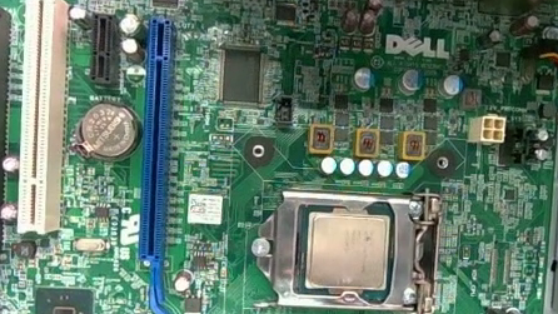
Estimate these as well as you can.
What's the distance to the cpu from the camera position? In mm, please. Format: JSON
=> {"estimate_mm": 197}
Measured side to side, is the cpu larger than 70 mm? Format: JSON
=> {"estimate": false}
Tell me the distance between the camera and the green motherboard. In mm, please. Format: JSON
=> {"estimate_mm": 197}
